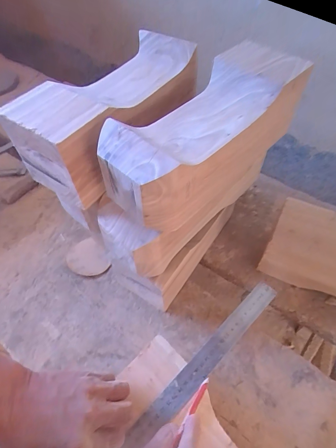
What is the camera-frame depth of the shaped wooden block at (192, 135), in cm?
38.5
